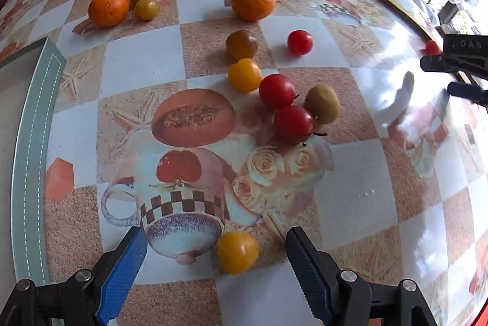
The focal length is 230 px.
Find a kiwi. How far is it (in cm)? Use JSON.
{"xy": [322, 104], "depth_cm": 11.8}
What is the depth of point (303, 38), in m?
0.137
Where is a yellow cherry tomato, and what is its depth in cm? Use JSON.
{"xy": [237, 252], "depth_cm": 10.4}
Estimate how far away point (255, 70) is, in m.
0.129
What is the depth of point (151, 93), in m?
0.145
